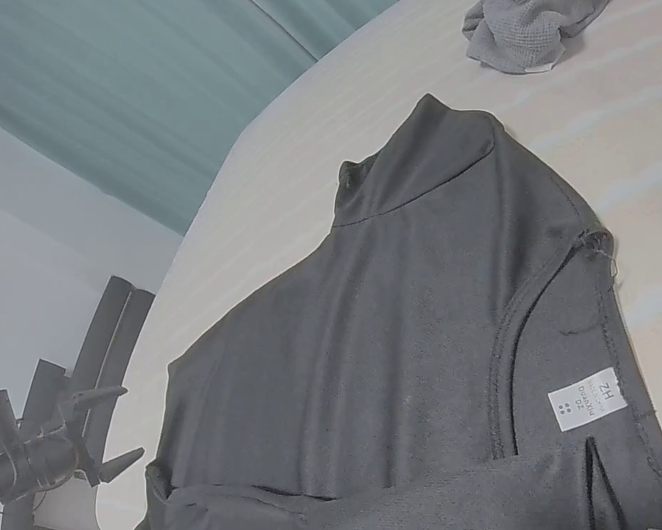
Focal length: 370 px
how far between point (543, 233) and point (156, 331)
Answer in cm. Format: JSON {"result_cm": 90.5}
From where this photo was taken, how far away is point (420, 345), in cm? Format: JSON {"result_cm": 21.7}
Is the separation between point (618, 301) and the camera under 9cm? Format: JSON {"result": false}
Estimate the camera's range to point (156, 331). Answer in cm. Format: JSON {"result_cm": 89.5}
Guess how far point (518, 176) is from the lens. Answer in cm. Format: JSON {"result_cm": 22.5}
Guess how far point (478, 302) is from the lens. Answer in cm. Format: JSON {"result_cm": 20.0}
